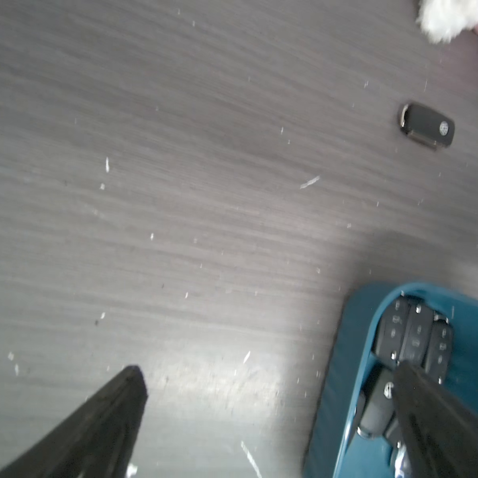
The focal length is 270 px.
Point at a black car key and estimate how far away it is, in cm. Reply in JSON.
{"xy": [428, 126], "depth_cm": 29.6}
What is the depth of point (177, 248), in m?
0.24
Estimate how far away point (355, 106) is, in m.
0.29
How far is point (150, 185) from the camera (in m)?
0.24
